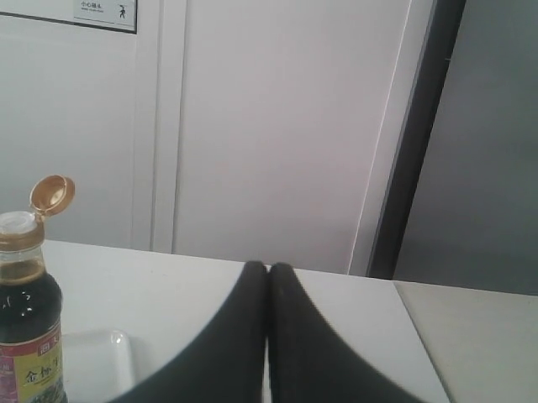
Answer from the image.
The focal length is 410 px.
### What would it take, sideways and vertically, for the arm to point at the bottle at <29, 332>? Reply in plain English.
Shift it 0.204 m left and 0.177 m down.

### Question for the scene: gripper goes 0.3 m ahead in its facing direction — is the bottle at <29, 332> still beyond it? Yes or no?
No.

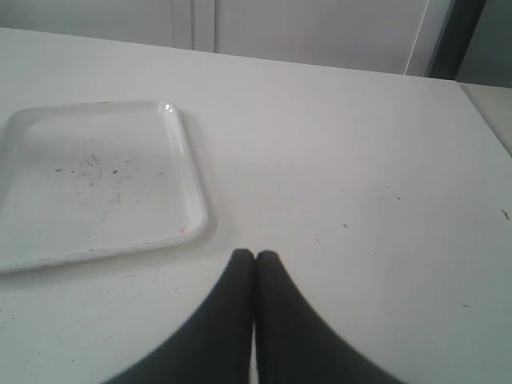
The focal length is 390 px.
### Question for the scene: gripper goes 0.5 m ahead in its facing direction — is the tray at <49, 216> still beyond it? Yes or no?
No.

